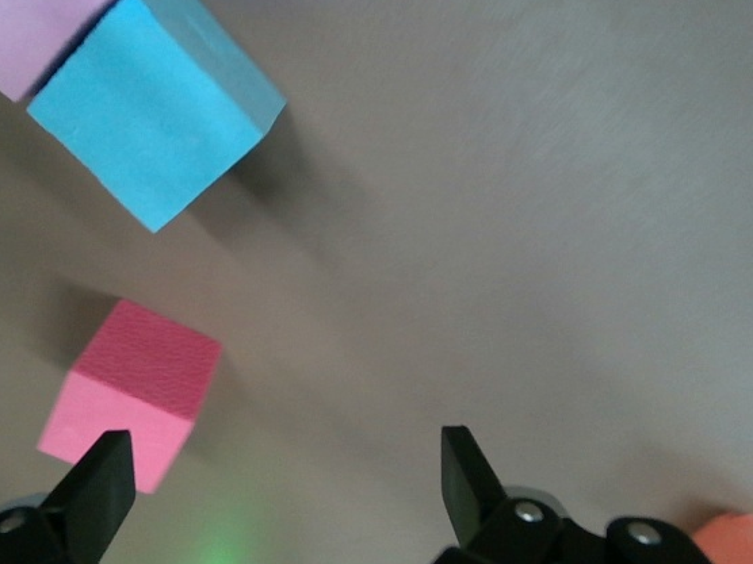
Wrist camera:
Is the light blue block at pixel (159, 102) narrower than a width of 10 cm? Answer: yes
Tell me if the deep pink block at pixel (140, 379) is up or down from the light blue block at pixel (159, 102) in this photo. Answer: down
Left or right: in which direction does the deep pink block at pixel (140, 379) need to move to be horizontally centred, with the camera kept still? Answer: right
